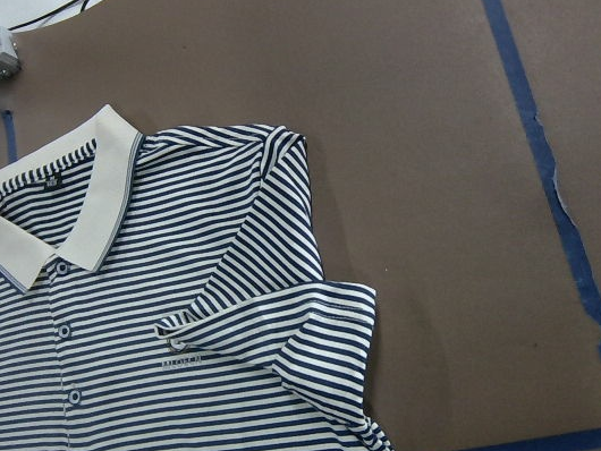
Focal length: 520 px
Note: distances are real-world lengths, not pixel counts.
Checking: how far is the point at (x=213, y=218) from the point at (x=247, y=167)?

43 millimeters

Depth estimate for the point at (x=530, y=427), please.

276 millimeters

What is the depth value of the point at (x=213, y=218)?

369 millimeters

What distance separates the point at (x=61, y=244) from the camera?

424 millimeters

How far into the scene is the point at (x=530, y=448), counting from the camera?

275 millimeters

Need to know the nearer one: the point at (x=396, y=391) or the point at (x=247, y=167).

The point at (x=396, y=391)

